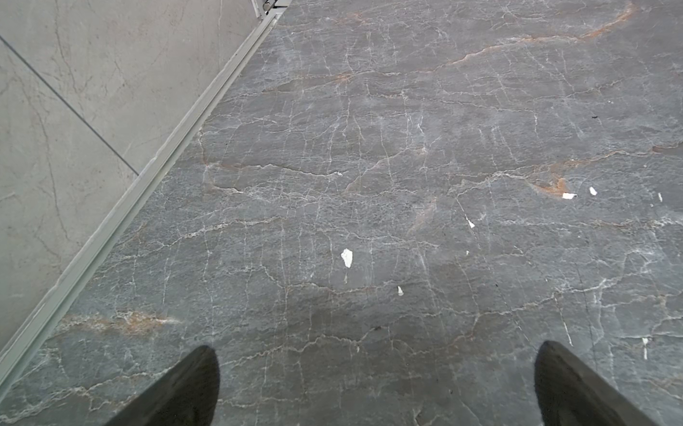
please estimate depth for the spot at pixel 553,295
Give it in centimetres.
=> 14.9
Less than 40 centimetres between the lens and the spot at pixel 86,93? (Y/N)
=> Y.
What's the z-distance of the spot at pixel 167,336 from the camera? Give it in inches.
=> 7.2
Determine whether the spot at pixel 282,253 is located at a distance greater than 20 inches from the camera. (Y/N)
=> N.
